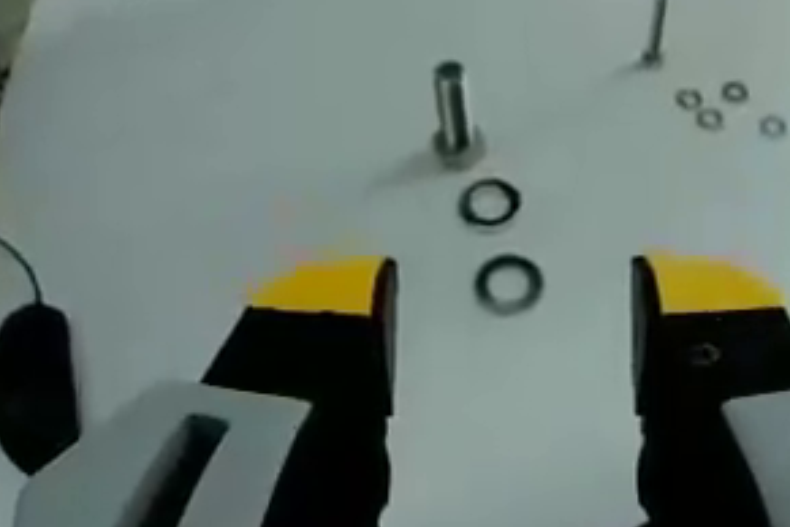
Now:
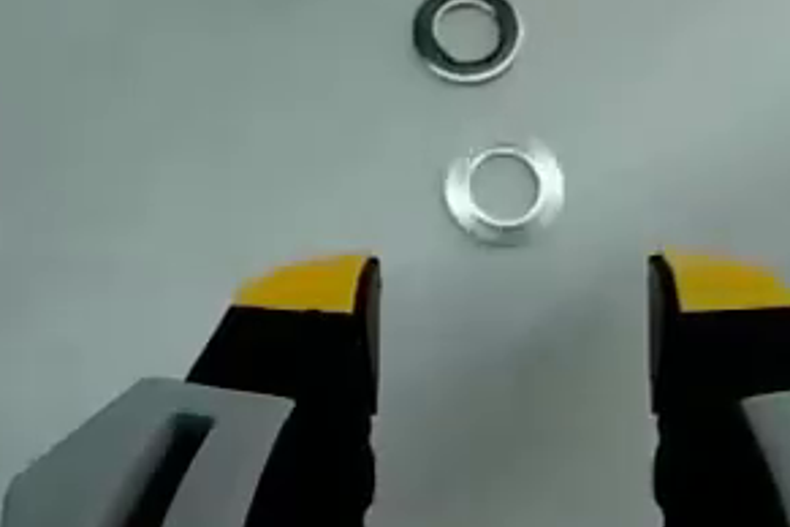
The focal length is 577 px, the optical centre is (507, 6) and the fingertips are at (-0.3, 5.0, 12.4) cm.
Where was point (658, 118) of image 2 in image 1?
[608, 246]
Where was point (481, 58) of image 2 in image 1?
[499, 217]
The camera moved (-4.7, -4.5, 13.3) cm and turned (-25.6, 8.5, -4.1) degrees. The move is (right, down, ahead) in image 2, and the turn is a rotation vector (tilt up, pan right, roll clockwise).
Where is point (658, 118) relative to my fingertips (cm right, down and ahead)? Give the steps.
In image 1: (608, 246)
Lens distortion: significant, but it mostly cancels in the depth
Corrected for the turn = (608, 246) rotated by (25.6, -8.5, 4.1) degrees = (509, -23)
Shift in x = 509 − 658 = -149 px
Pixels from centre = 509 − 507 = 2 px
Depth = (focal length × move right − pixels from centre × move ahead) / shift = (577 × (-4.7) − 2 × 13.3) / (-149) = (-2711.9 − 26.6) / (-149) = -2738.5 / (-149) = 18.4 cm
Right of the camera ≈ 5.0 cm
Down from the camera ≈ 3.7 cm
From the fingertips = (right, down, depth) − fingertips = (5.0, 3.7, 18.4) − (-0.3, 5.0, 12.4) = (5.3, -1.3, 6.0) cm
Between the fingers? no
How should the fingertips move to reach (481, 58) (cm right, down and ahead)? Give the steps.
In image 1: (499, 217)
Lens distortion: too large to triangulate
Depth by eye ≈ 18.9 cm
Right of the camera = (x − centre x) × depth / focal length = (481 − 507) × 18.9 / 577 = -0.9 cm
Down from the camera = (y − centre y) × depth / focal length = (58 − 6) × 18.9 / 577 = 1.7 cm
From the fingertips = (right, down, depth) − fingertips = (-0.9, 1.7, 18.9) − (-0.3, 5.0, 12.4) = (-0.6, -3.3, 6.5) cm
Between the fingers? no
